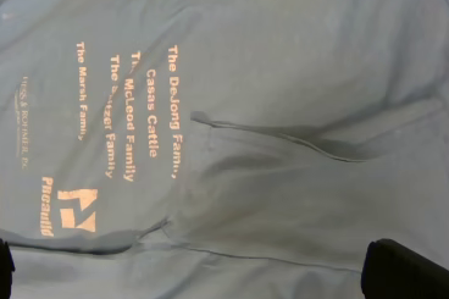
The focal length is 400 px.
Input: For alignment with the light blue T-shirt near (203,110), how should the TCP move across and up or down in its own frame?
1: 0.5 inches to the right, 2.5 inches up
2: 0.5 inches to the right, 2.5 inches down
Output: 2
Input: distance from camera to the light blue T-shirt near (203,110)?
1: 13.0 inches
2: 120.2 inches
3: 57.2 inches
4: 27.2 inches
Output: 1
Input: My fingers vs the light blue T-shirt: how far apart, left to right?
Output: 0.5 inches to the right
